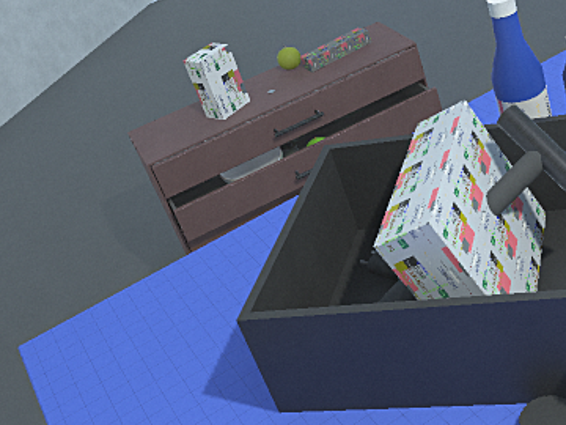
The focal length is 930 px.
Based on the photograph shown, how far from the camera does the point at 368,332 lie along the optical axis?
81.6 centimetres

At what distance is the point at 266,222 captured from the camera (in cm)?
121.9

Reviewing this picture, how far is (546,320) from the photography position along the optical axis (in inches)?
29.43

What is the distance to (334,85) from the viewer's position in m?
2.333

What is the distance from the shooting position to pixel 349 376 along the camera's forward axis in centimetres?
85.6

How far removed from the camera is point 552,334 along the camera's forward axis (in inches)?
29.70

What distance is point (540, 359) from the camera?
2.543 feet

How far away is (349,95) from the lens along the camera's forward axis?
2.358 meters

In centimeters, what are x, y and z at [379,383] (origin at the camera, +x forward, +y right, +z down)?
(85.0, 8.9, 15.6)

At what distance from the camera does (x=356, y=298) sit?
1017 mm
